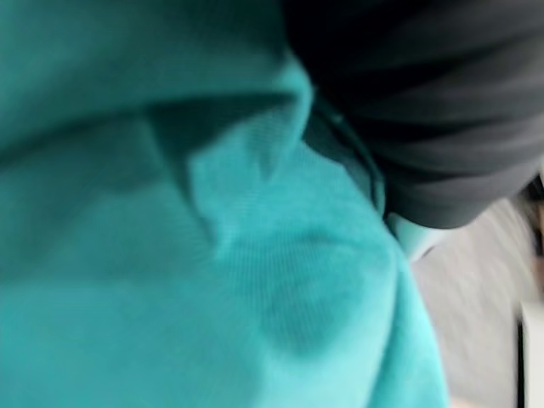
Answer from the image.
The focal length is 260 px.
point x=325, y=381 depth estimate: 2.4 inches
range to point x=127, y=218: 2.2 inches
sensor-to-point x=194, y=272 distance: 2.2 inches
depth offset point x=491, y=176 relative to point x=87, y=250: 1.3 inches
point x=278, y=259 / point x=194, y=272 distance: 0.8 inches
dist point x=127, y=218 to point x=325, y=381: 2.3 inches
